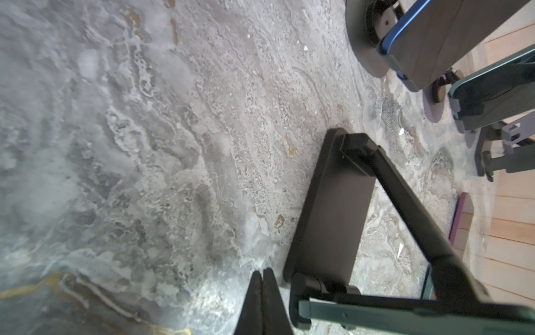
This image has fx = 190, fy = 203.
A string stretched from the black stand @ 332,209 to pixel 203,45 would measure five inches.
From pixel 89,86 to pixel 174,98 it is one inch.
The camera is separated from the black stand @ 332,209 by six inches.
The distance separating pixel 223,96 and pixel 315,183 is roughly three inches.
In terms of distance to the camera, between pixel 468,199 and pixel 223,96 the larger belongs to pixel 468,199.
Pixel 53,294 sits three inches from the camera.
Seen from the camera, pixel 203,45 lies at a depth of four inches.
Along the camera's viewing axis, pixel 174,98 is three inches out.
